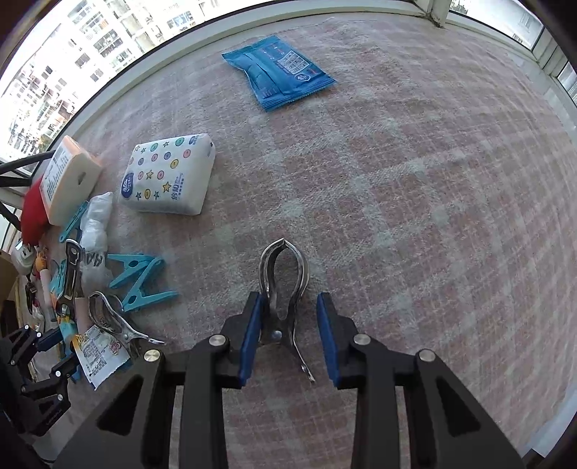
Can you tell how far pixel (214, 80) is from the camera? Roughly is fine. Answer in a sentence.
From the lens, pixel (214, 80) is about 0.18 m away.
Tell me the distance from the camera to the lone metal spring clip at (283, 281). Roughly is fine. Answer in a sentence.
The picture puts the lone metal spring clip at (283, 281) at a depth of 0.13 m.
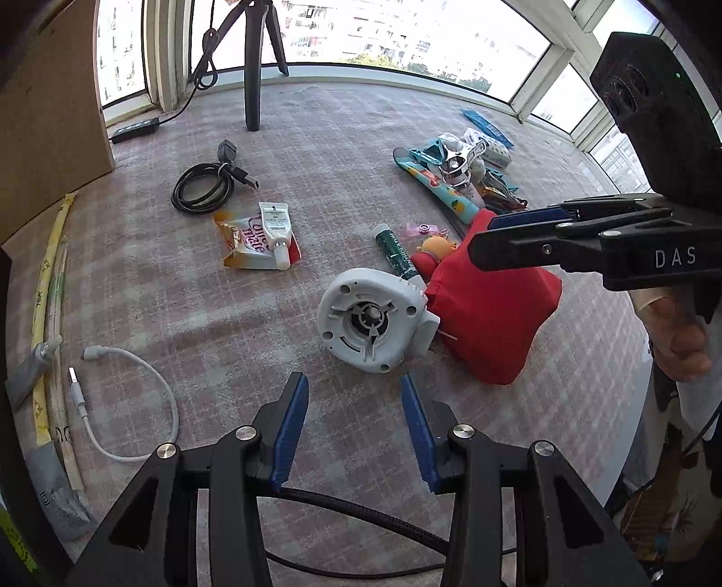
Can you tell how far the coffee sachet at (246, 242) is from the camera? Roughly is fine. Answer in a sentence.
From the lens, the coffee sachet at (246, 242) is about 0.19 m away.
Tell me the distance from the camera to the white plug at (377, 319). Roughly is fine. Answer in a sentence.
The picture puts the white plug at (377, 319) at a depth of 0.15 m.
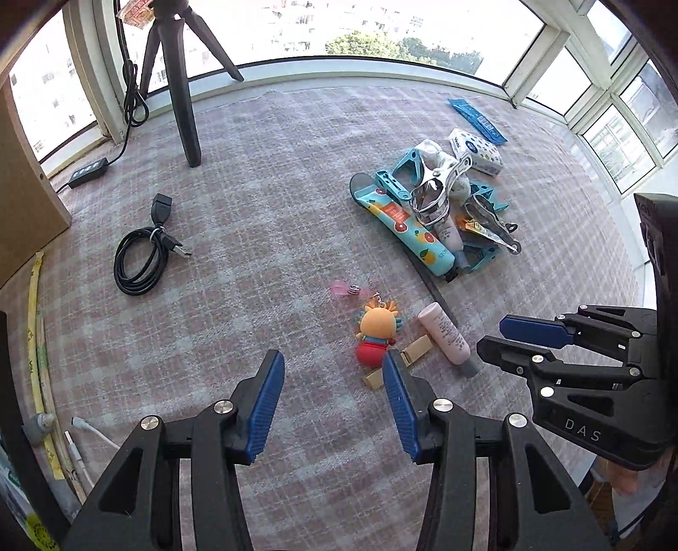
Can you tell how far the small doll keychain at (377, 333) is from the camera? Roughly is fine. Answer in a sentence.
From the lens, the small doll keychain at (377, 333) is about 0.18 m away.
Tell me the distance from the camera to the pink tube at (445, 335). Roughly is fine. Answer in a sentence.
The picture puts the pink tube at (445, 335) at a depth of 0.19 m.
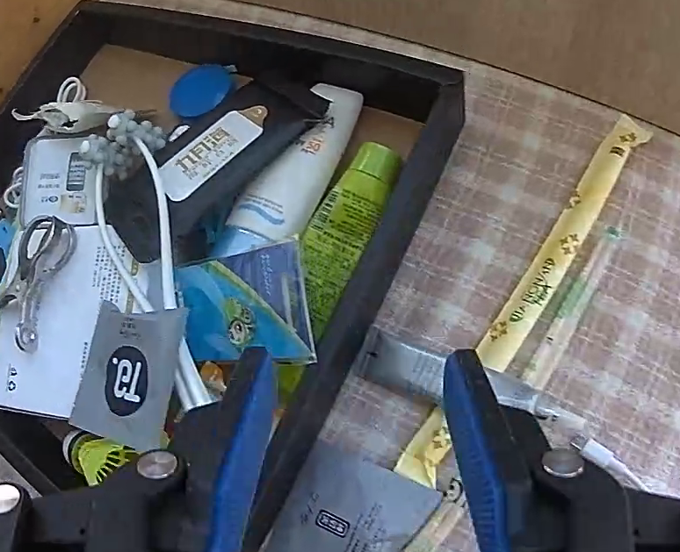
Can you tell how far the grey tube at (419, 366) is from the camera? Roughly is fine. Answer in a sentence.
From the lens, the grey tube at (419, 366) is about 0.27 m away.
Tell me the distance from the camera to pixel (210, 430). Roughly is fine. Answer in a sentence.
The picture puts pixel (210, 430) at a depth of 0.09 m.
